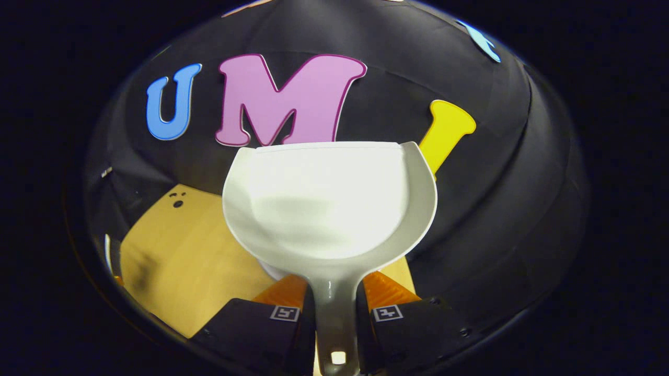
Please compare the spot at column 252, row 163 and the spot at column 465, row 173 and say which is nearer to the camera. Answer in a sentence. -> Between the spot at column 465, row 173 and the spot at column 252, row 163, the nearer to the camera turns out to be the spot at column 252, row 163.
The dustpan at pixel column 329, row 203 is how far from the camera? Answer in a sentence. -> From the lens, the dustpan at pixel column 329, row 203 is about 16.3 cm away.
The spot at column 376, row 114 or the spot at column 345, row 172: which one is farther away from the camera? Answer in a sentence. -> Ranking the spot at column 376, row 114 and the spot at column 345, row 172 by depth, the farther comes out as the spot at column 376, row 114.
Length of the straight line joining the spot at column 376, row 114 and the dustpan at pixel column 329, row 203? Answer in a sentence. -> The spot at column 376, row 114 and the dustpan at pixel column 329, row 203 sit about 21.6 cm from each other.
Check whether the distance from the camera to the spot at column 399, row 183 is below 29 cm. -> Yes.
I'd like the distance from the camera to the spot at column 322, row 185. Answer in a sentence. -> The spot at column 322, row 185 appears at a camera distance of 16.8 cm.
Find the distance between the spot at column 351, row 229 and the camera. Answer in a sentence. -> The z-distance from the camera to the spot at column 351, row 229 is 15.2 cm.
